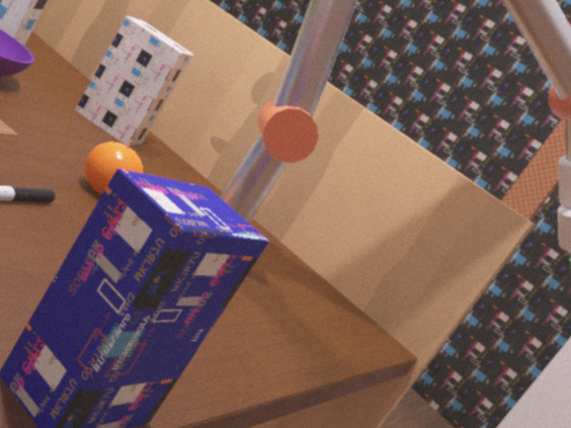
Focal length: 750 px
The marker located at 11,193 is at a depth of 67.0 centimetres.
The distance from the camera to the box located at 130,306 is 40.6 centimetres.
The distance between the lens and the surface at 218,268 is 44.2 centimetres.
From the look of it, the surface at 229,187 is 85.2 centimetres from the camera.
